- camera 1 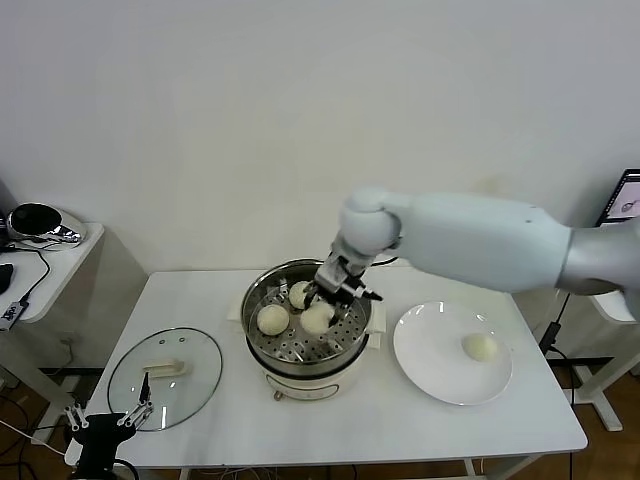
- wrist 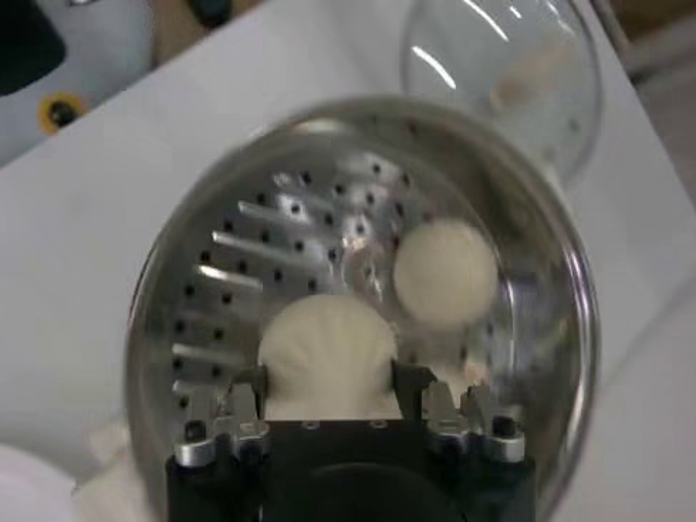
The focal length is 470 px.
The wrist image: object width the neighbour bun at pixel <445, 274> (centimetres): 7.4
